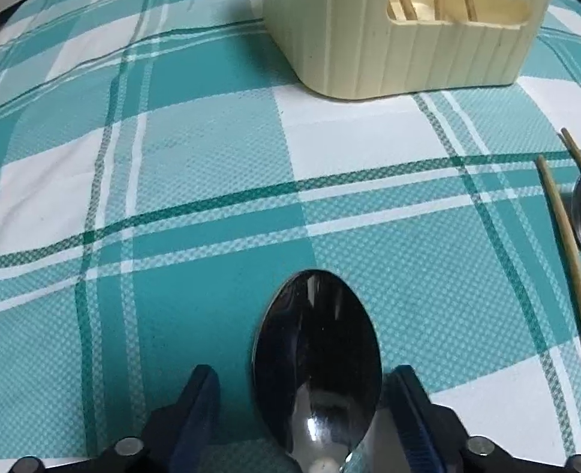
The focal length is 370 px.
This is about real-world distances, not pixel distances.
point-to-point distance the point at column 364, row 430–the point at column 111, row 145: 7.1 inches.
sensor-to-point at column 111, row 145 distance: 7.1 inches.
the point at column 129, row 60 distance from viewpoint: 8.9 inches.
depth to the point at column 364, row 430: 3.8 inches.
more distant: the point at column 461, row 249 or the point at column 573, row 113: The point at column 573, row 113.
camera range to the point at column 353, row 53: 6.4 inches.
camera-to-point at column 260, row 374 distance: 4.2 inches.
